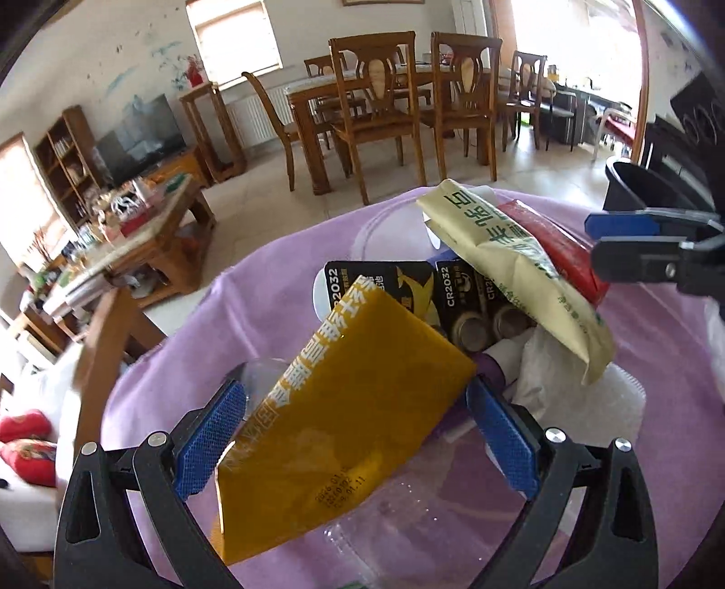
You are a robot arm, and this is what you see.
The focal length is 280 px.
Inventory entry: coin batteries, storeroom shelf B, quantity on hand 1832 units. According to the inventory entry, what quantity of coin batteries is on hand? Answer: The quantity on hand is 1832 units.
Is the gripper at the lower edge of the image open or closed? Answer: Open, with its fingers apart.
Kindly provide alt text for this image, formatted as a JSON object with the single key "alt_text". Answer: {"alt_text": "Black gripper fingers around a golden-yellow packet among small items on a purple cloth, with a wooden dining table and chairs in the background"}
Do you think the point at 435,295 or the yellow foil packet at 349,408 is closer to the camera? Answer: yellow foil packet
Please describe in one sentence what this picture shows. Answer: A robotic gripper with blue-padded fingers is positioned around a golden-yellow packet on a purple-covered table holding assorted small items, with wooden dining furniture in the room behind.
